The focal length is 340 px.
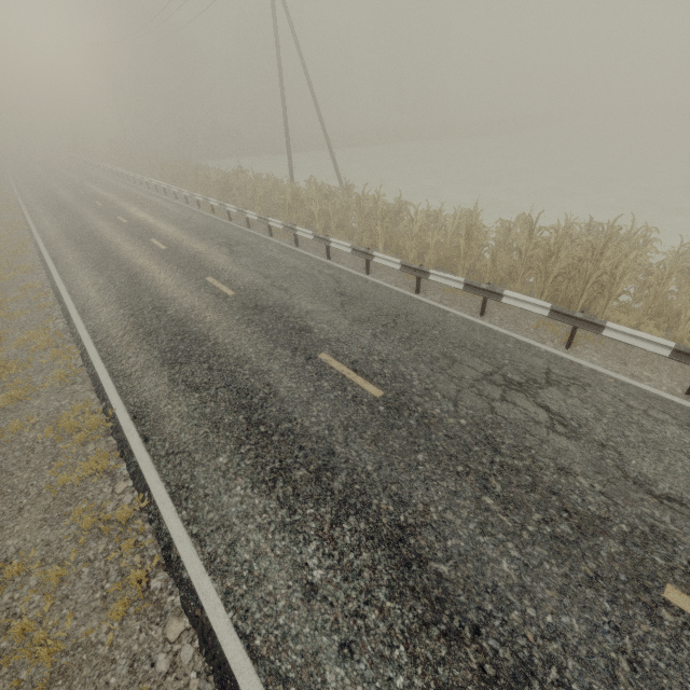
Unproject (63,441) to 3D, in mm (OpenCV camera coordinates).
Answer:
(-4973, 1702, 6086)

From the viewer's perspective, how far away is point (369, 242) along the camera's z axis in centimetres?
1296

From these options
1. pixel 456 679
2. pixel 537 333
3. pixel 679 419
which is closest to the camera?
pixel 456 679

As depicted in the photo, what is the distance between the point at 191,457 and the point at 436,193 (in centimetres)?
2300

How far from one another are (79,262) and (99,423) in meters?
9.85

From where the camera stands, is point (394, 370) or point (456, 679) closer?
point (456, 679)

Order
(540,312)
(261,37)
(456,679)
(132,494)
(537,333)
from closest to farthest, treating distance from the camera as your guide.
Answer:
1. (456,679)
2. (132,494)
3. (540,312)
4. (537,333)
5. (261,37)

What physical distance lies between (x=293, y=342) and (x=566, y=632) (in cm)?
619

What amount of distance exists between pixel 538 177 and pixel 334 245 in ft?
74.4

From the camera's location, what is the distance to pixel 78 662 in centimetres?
360

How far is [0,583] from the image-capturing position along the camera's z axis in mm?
4254

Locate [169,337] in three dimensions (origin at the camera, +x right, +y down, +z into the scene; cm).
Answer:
(-419, -17, 825)

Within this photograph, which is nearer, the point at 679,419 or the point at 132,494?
the point at 132,494

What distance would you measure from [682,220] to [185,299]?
2182 cm

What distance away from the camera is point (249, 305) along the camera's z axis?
929cm

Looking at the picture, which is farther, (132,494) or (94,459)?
(94,459)

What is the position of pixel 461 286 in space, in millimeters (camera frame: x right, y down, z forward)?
(2871, -1442, 8469)

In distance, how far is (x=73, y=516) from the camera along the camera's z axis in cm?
492

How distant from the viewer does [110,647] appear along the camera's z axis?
3.69 metres
